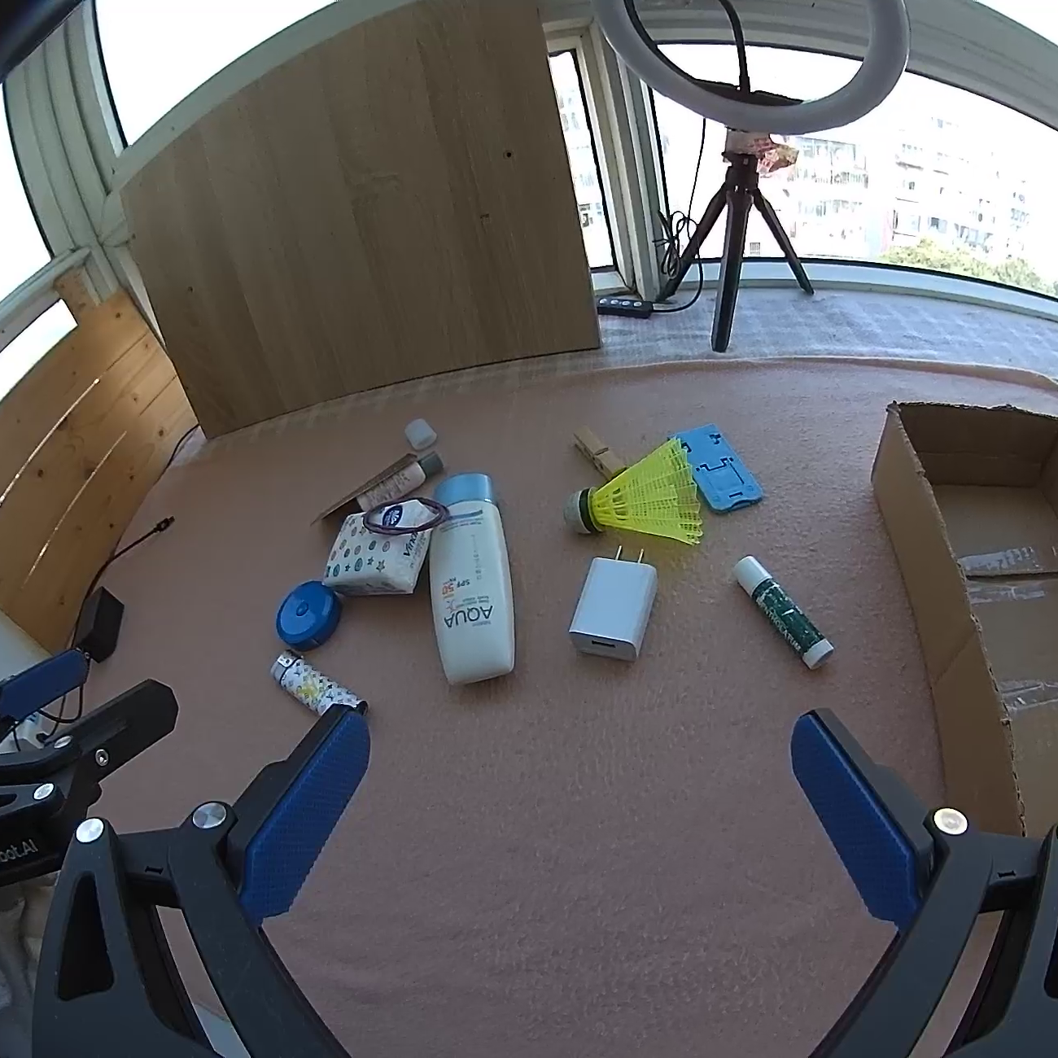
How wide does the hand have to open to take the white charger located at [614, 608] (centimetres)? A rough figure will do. 4
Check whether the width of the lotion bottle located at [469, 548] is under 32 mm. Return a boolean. False
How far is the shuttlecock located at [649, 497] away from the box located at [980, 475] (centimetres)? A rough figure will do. 24
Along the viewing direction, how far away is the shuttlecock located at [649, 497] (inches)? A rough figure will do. 10
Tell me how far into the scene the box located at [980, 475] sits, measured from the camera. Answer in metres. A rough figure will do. 0.26
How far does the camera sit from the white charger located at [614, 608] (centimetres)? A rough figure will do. 25
